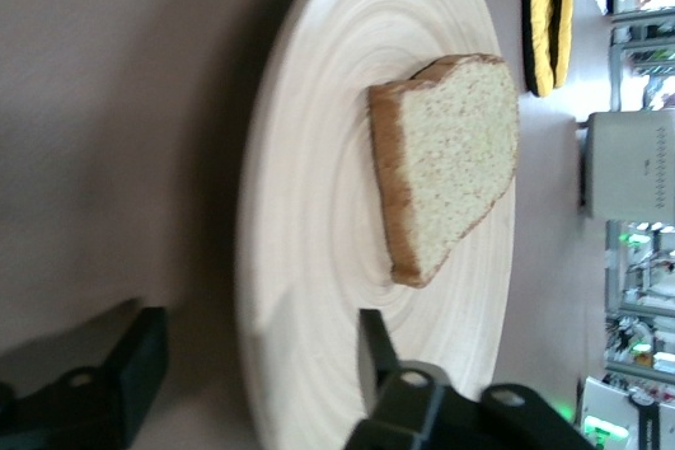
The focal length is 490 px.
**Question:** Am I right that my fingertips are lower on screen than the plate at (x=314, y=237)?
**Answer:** yes

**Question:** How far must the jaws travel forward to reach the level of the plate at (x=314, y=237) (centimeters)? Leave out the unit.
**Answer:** 5.3

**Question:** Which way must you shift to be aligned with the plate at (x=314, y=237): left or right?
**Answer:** right

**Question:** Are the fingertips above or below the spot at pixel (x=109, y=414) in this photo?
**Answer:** above

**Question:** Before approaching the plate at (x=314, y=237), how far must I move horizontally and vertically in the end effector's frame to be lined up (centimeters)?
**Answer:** right by 2.0, up by 2.6

